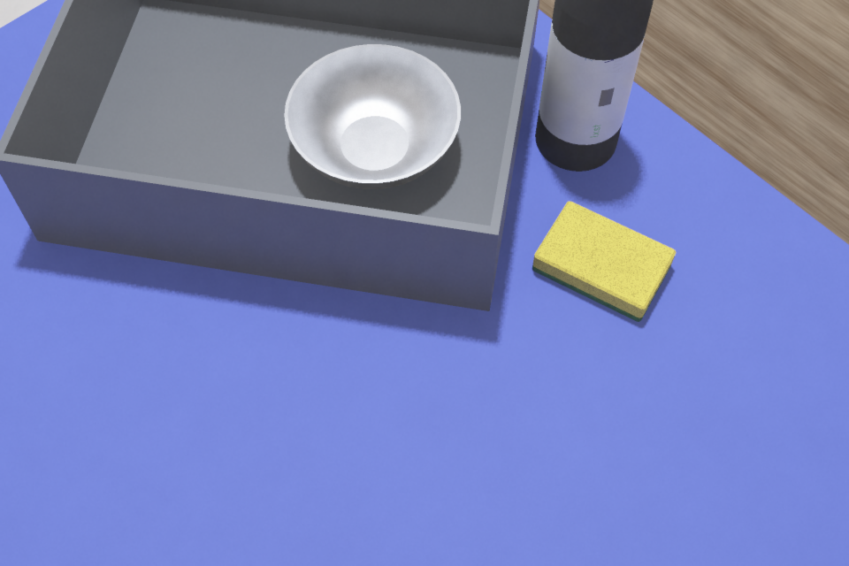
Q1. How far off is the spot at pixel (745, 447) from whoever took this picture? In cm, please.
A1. 87.4cm

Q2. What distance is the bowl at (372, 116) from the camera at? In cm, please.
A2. 103.0cm

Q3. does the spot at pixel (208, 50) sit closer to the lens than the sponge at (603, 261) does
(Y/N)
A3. N

